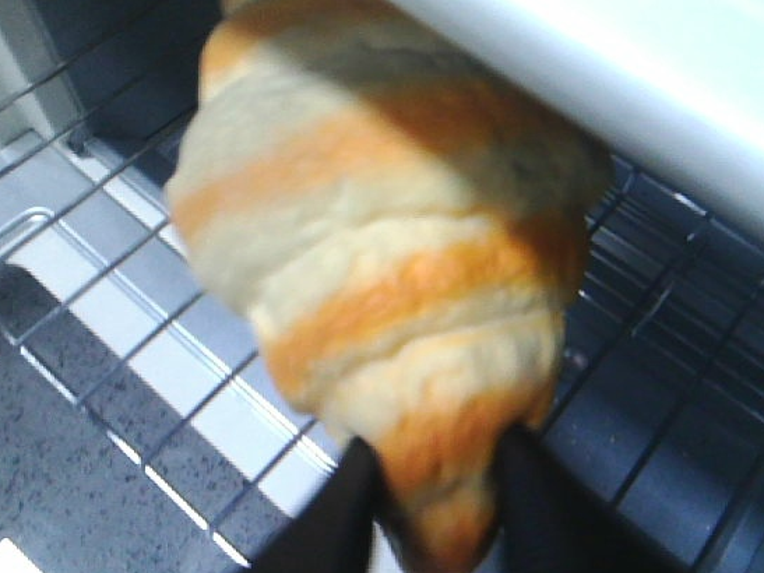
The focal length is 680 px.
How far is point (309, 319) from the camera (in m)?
0.114
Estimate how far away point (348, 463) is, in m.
0.109
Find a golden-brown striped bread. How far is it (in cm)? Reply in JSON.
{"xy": [373, 196], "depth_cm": 11.4}
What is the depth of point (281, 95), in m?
0.121
